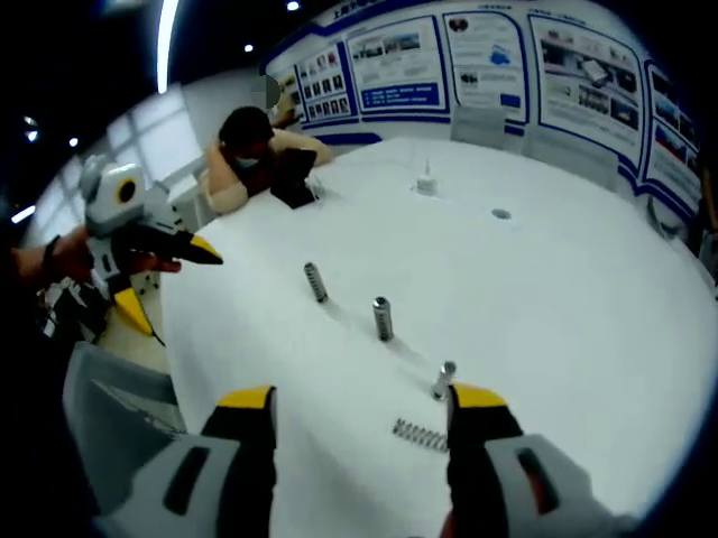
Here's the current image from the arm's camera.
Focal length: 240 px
The camera's distance to point (327, 331) is greater than its distance to point (360, 387) by 6 cm.
The depth of the loose spring at (421, 433) is 16 cm.
In this photo, of point (424, 438) and point (473, 257), the more distant one is point (473, 257).
Comparing how far point (389, 249) and point (490, 154) are from the camera, the nearer is point (389, 249).
